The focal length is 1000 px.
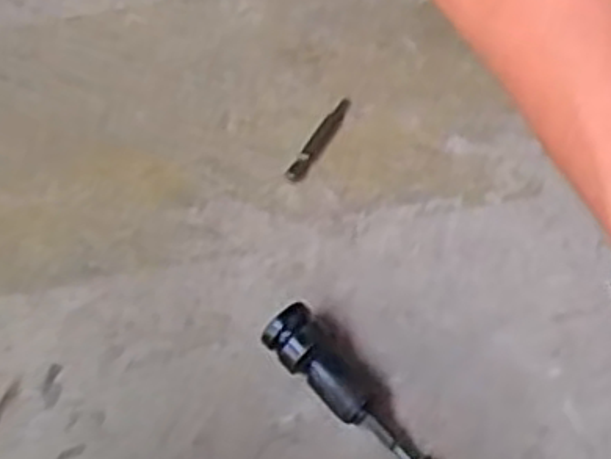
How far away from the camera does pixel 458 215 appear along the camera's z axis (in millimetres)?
437

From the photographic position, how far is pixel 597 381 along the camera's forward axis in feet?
1.318

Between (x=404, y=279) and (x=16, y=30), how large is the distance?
0.232 metres

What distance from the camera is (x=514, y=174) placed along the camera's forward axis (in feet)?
1.467

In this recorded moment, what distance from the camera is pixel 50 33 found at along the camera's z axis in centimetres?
49.3

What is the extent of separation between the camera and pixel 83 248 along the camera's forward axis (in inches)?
17.31

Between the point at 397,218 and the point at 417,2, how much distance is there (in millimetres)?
124

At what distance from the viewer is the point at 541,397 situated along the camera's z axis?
0.400 metres

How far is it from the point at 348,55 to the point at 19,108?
0.158 meters

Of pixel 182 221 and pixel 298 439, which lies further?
pixel 182 221

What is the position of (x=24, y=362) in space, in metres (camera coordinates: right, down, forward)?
(-0.112, 0.052, 0.419)

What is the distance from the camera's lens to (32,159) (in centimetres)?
45.9

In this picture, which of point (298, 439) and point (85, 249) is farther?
point (85, 249)

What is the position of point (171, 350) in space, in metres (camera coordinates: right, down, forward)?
(-0.054, 0.048, 0.418)

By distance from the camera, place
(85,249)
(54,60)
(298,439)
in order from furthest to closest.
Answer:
(54,60) > (85,249) > (298,439)

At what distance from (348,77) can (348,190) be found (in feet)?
0.206

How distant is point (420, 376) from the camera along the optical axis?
15.95 inches

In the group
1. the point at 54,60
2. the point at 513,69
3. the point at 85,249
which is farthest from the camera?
the point at 54,60

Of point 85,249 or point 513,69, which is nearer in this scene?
point 513,69

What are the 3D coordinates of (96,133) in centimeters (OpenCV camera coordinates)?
(-9.5, -4.4, 46.2)

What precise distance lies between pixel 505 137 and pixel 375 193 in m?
0.067

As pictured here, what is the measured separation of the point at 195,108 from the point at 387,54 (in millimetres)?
97

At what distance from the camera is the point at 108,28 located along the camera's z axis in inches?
19.41
